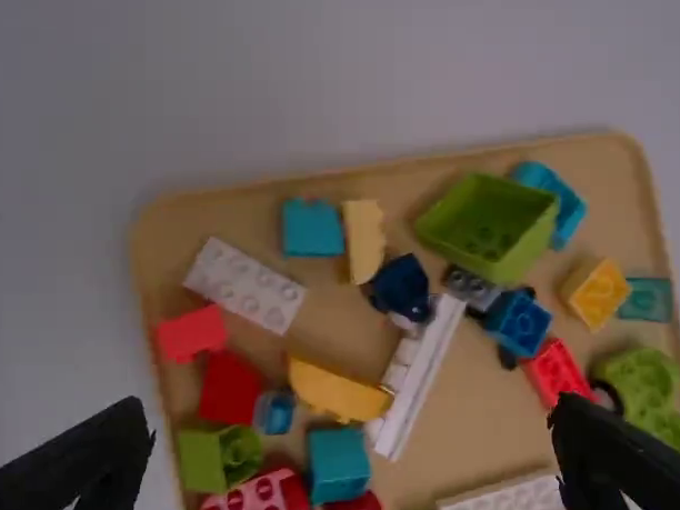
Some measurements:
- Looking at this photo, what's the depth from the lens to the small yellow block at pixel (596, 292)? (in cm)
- About 30.2 centimetres.
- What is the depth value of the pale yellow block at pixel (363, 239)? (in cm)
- About 25.3 centimetres.
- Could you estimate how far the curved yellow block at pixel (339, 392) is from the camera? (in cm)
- About 23.7 centimetres.
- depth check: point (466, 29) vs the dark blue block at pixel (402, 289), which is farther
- Point (466, 29).
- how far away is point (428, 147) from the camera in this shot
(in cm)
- About 30.4 centimetres.
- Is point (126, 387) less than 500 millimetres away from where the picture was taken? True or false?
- True.
